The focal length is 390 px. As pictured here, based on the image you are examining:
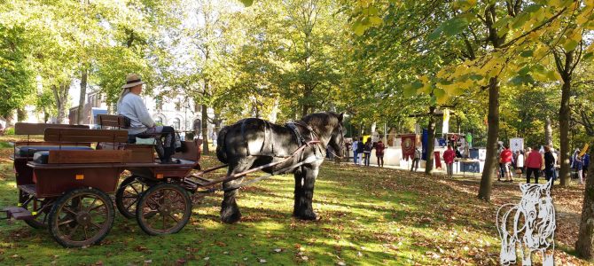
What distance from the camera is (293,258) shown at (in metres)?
5.52

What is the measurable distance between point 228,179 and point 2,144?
21.7 metres

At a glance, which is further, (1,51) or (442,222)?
(1,51)

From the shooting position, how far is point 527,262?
18.3ft

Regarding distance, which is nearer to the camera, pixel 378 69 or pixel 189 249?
pixel 189 249

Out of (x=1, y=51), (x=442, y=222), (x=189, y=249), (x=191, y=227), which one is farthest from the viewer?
(x=1, y=51)

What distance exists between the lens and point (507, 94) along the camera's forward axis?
68.8ft

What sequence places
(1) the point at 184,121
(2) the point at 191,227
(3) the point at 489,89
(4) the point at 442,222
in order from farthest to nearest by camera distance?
(1) the point at 184,121 > (3) the point at 489,89 > (4) the point at 442,222 > (2) the point at 191,227

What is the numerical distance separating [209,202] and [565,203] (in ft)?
40.8

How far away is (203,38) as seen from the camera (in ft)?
90.4

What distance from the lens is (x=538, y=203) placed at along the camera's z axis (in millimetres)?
5594

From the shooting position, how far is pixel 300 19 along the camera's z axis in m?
27.4

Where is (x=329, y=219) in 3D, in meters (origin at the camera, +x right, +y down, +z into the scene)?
(0.66, 1.77, 7.99)

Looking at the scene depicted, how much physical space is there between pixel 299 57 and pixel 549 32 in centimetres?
2164

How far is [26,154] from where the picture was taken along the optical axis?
5.70m

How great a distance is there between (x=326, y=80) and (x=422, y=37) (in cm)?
1136

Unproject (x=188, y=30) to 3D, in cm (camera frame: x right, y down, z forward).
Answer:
(-770, -726, 2772)

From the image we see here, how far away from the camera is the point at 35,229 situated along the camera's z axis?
5.97 m

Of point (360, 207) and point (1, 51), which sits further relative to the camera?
point (1, 51)

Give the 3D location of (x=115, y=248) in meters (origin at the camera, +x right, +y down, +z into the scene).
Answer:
(-2.45, 1.56, 5.28)

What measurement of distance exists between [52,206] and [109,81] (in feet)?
87.7

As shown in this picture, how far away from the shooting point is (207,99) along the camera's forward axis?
27172 mm

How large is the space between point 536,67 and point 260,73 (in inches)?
895
